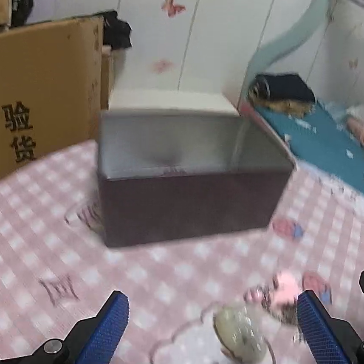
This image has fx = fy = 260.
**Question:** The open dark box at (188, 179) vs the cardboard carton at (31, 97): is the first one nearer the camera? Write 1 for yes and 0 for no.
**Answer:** 1

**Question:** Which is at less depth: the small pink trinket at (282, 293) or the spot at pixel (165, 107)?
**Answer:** The small pink trinket at (282, 293).

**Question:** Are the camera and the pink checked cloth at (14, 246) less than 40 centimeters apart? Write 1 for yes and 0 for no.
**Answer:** 1

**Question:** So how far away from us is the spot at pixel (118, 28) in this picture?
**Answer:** 102.1 centimeters.

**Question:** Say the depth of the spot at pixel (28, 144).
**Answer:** 77.9 centimeters.

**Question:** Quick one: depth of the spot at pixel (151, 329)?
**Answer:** 14.6 centimeters.

